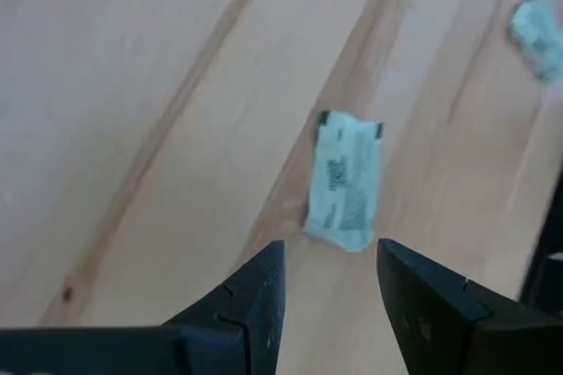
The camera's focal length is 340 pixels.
Query: Suppose you drive the end effector forward by 50 mm. Would you still come up short of the white-and-green sachet located at x=342, y=182?
(A) No
(B) Yes
Result: A
Query: how to center the jaws on the white-and-green sachet located at x=342, y=182? left or right, up or down, how much
Give it in millimeters.
Result: Right by 8 mm, up by 11 mm
